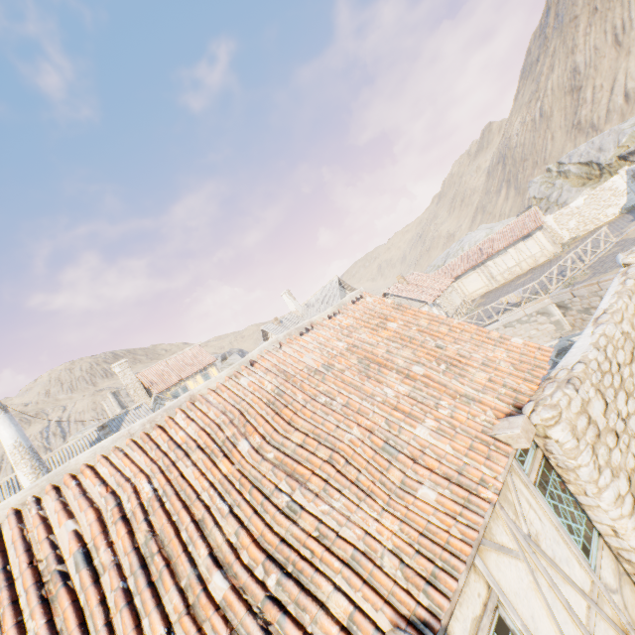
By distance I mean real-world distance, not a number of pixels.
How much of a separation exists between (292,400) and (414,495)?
2172mm

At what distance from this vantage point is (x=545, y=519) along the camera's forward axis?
4051 mm

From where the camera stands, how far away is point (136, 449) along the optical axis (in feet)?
14.3

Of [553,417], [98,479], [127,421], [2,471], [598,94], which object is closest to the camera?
[98,479]

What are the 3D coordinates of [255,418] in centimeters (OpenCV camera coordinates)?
(-93, 152, 478)

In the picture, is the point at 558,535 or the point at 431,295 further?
the point at 431,295

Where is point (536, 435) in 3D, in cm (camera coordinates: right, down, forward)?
(309, 166, 448)

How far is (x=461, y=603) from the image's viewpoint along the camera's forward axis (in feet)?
9.79

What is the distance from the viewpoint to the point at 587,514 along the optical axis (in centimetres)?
446

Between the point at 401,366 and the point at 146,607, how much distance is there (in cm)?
453

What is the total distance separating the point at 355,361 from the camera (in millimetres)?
5902

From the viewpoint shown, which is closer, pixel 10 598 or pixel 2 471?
pixel 10 598

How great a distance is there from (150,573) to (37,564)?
1228mm

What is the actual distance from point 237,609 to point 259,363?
141 inches

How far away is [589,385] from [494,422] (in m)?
1.68

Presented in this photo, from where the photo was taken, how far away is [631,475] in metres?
4.48

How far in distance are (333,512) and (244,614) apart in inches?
46.7

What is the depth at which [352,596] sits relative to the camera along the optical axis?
2.93m

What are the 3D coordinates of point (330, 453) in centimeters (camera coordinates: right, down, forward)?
(18, 179, 417)

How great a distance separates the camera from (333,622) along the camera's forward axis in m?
2.75

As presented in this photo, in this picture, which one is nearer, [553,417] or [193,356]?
[553,417]

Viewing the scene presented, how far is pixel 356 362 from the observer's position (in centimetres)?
588

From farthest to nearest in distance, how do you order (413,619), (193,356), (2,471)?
(2,471), (193,356), (413,619)
